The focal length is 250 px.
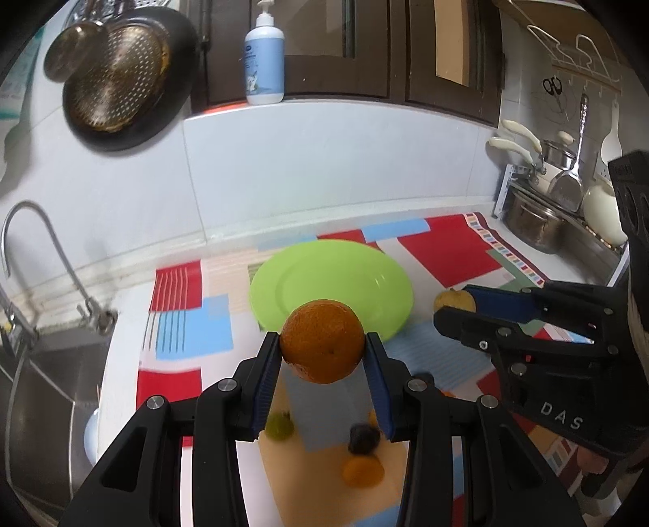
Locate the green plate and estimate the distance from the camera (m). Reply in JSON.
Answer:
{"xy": [324, 279], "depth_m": 0.365}

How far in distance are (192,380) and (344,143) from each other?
404mm

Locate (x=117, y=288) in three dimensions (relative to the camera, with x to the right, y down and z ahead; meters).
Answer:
(-0.380, 0.024, 0.350)

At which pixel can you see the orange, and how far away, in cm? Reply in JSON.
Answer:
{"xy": [322, 341], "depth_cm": 10.0}

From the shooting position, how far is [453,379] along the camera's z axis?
0.775 ft

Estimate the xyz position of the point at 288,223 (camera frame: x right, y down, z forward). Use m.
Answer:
(-0.057, -0.089, 0.421)

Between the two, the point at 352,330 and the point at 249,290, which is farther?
the point at 249,290

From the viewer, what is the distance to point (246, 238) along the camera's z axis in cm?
40.0

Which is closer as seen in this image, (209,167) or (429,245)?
(209,167)

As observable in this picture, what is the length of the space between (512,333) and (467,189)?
21.88 inches

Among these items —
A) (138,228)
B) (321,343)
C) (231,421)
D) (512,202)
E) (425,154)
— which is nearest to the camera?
(231,421)

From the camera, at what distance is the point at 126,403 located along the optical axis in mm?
195

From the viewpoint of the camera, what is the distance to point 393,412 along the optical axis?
0.222 feet

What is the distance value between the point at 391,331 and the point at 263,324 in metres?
0.148

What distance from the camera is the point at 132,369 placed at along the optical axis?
0.235 m

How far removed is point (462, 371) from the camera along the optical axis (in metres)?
0.243

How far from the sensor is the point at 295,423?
209mm

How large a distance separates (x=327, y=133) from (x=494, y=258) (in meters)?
0.398

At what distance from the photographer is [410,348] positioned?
275 millimetres
